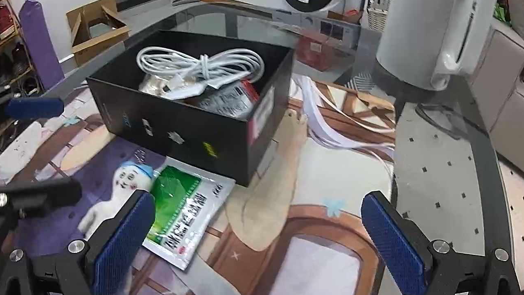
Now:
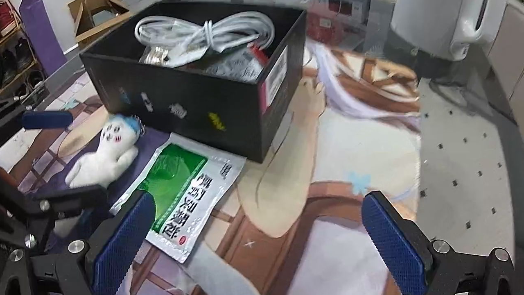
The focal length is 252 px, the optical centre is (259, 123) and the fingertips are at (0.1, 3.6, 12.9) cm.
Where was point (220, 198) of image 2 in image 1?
[212, 216]
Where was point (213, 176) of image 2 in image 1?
[207, 196]
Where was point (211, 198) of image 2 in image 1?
[205, 215]
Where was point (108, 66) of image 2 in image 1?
[112, 91]
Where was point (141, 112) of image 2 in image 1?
[141, 135]
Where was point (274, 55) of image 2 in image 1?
[263, 94]
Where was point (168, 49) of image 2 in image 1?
[167, 78]
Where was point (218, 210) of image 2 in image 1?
[210, 226]
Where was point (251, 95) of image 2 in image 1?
[240, 129]
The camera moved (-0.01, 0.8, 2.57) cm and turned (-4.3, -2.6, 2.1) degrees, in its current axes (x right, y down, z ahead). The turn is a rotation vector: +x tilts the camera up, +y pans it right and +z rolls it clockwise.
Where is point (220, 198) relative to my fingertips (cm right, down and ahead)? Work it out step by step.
Same point in image 1: (212, 216)
Lens distortion: small
Without the rotation = (212, 216) rotated by (4.3, 2.6, -2.1) degrees = (228, 196)
Parallax in x = 228 - 220 = 8 px, too small to triangulate
Estimated depth ≈ 15.8 cm
Right of the camera ≈ -2.5 cm
Down from the camera ≈ 4.9 cm
Offset = (right, down, depth) - fingertips = (-2.5, 4.9, 15.8) - (0.1, 3.6, 12.9) = (-2.6, 1.3, 2.9) cm
Is that point where the fingertips would close? no
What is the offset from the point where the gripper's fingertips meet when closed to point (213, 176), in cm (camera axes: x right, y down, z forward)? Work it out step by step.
Same point in image 1: (207, 196)
Lens distortion: small
Without the rotation = (207, 196) rotated by (4.3, 2.6, -2.1) degrees = (222, 177)
Parallax in x = 222 - 213 = 9 px, too small to triangulate
Estimated depth ≈ 17.0 cm
Right of the camera ≈ -3.2 cm
Down from the camera ≈ 3.7 cm
Offset = (right, down, depth) - fingertips = (-3.2, 3.7, 17.0) - (0.1, 3.6, 12.9) = (-3.3, 0.1, 4.1) cm
Is that point where the fingertips would close? no
